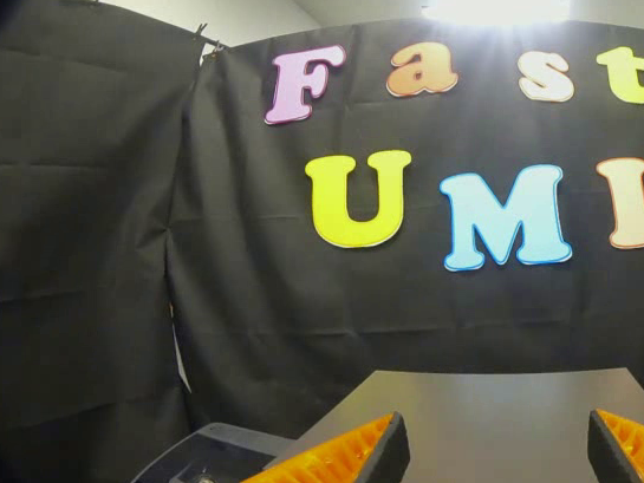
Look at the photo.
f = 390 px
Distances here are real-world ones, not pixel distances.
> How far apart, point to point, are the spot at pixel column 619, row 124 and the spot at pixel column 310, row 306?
I get 110.3 centimetres.
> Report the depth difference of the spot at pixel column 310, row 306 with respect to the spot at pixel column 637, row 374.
The gap is 42.8 centimetres.
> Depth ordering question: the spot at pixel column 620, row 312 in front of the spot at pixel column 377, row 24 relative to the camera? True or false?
true
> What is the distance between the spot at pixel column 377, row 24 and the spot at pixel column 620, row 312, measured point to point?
~137.5 centimetres
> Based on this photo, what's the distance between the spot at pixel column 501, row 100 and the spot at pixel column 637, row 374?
That's roughly 101.6 centimetres.
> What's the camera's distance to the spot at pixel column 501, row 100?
Maybe 99.8 centimetres.
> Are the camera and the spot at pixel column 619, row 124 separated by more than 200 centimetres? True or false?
false
